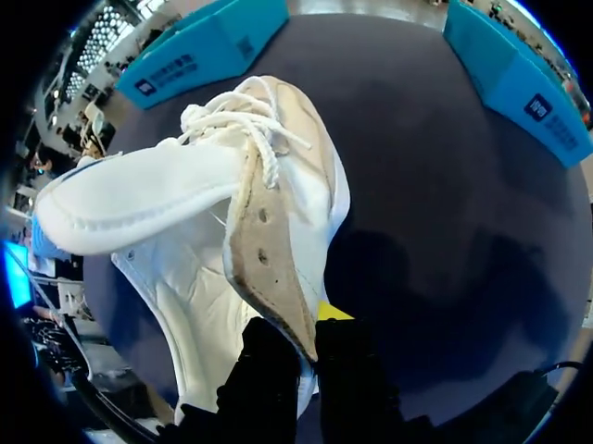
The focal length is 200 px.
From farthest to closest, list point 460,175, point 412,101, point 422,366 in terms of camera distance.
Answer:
point 412,101, point 460,175, point 422,366

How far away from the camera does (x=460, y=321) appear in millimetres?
145

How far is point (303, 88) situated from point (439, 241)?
0.840 ft

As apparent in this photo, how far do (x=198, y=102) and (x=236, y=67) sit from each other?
95 millimetres

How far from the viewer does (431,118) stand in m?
0.184

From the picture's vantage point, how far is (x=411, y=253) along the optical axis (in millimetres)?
168

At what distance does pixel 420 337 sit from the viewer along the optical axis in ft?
0.500

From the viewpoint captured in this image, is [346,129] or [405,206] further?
[346,129]

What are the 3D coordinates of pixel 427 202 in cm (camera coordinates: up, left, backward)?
(2.6, -12.1, -17.2)

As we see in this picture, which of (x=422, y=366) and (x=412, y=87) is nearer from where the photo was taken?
(x=422, y=366)

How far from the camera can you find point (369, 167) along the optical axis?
0.188 metres

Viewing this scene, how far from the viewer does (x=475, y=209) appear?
0.160 meters

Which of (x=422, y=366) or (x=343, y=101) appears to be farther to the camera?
(x=343, y=101)

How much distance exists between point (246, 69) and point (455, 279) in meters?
0.434

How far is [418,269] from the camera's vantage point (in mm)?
165

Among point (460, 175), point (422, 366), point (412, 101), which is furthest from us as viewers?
point (412, 101)

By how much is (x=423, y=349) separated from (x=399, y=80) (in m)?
0.343

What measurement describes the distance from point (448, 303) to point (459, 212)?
97 millimetres

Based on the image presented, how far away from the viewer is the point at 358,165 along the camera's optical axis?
0.625 ft

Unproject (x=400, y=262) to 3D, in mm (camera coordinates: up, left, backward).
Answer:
(-33, -87, -169)

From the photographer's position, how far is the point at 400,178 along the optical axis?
18.1 cm

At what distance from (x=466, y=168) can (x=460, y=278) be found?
0.418ft

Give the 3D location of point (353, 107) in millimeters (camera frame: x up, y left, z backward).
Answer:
(147, -54, -203)
